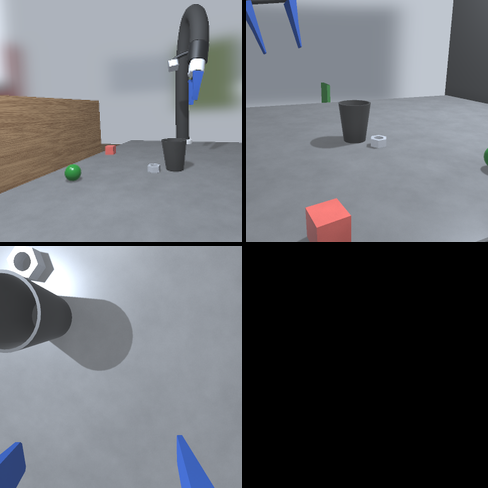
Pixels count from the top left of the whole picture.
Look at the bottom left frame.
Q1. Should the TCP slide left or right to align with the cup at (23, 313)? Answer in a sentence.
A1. With the gripper as reference, the cup at (23, 313) sits to the left.

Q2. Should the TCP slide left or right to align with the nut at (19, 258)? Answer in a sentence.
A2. With the gripper as reference, the nut at (19, 258) sits to the left.

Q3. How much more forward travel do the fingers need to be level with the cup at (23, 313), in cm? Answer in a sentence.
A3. In the gripper's forward direction, the gap from the tips to the cup at (23, 313) measures 20.8 cm.

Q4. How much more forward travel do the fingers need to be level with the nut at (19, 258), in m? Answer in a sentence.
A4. The approach-axis offset between the TCP and the nut at (19, 258) is 0.229 m.

